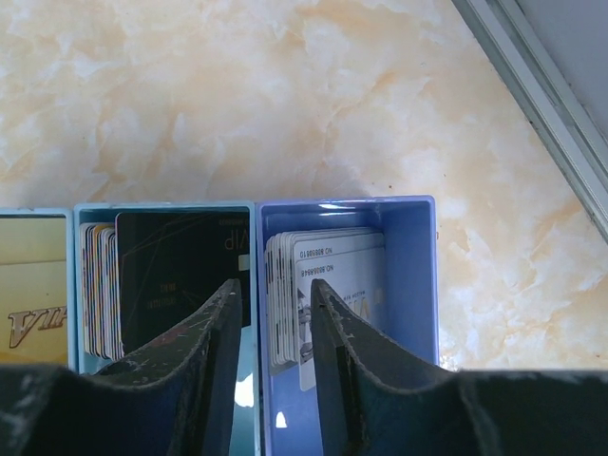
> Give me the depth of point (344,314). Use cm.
10.7 cm
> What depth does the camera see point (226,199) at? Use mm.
239 mm
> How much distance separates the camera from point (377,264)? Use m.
0.226 m
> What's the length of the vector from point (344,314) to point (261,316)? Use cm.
7.3 cm
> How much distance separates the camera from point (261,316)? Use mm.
173 mm
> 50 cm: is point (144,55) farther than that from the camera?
no
